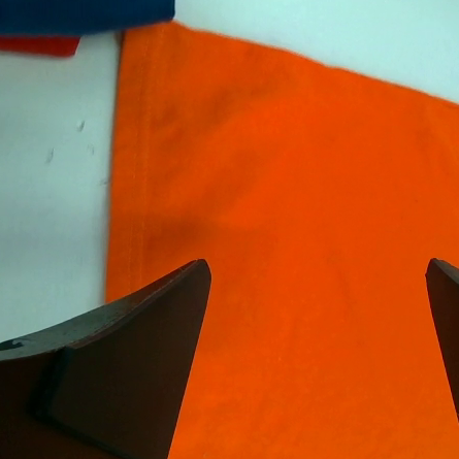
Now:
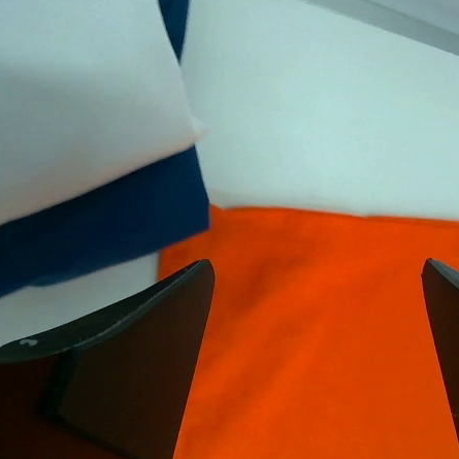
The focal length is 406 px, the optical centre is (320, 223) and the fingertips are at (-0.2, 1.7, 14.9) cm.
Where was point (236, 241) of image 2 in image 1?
[199, 62]
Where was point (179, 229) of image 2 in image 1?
[144, 10]
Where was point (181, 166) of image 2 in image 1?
out of view
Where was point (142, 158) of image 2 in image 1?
out of view
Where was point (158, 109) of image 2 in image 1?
out of view
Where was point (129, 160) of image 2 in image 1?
out of view
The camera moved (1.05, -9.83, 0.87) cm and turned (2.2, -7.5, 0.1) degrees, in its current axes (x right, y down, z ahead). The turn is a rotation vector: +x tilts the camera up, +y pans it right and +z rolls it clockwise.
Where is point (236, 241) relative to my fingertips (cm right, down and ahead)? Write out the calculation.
Match in image 1: (199, 62)
Lens distortion: small
Without the rotation = (199, 62) rotated by (-2.2, 7.5, -0.1) degrees = (256, 84)
Parallax in y = 84 - 241 = -157 px
Pixels from centre = 84 - 223 = -139 px
Depth = (focal length * move down - pixels from centre * move ahead) / parallax = (406 * (-9.83) - (-139) * 0.87) / (-157) = (-3990.98 - (-120.93)) / (-157) = -3870.05 / (-157) = 24.7 cm
Right of the camera = (x - centre x) * depth / focal length = (236 - 320) * 24.7 / 406 = -5.1 cm
Down from the camera = (y - centre y) * depth / focal length = (241 - 223) * 24.7 / 406 = 1.1 cm
From the fingertips = (right, down, depth) - fingertips = (-5.1, 1.1, 24.7) - (-0.2, 1.7, 14.9) = (-4.9, -0.6, 9.8) cm
Between the fingers? no
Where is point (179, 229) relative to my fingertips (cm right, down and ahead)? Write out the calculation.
Match in image 1: (144, 10)
Lens distortion: small
Without the rotation = (144, 10) rotated by (-2.2, 7.5, -0.1) degrees = (206, 39)
Parallax in y = 39 - 229 = -190 px
Pixels from centre = 39 - 223 = -184 px
Depth = (focal length * move down - pixels from centre * move ahead) / parallax = (406 * (-9.83) - (-184) * 0.87) / (-190) = (-3990.98 - (-160.08)) / (-190) = -3830.9 / (-190) = 20.2 cm
Right of the camera = (x - centre x) * depth / focal length = (179 - 320) * 20.2 / 406 = -7.0 cm
Down from the camera = (y - centre y) * depth / focal length = (229 - 223) * 20.2 / 406 = 0.3 cm
From the fingertips = (right, down, depth) - fingertips = (-7.0, 0.3, 20.2) - (-0.2, 1.7, 14.9) = (-6.8, -1.4, 5.3) cm
Between the fingers? no
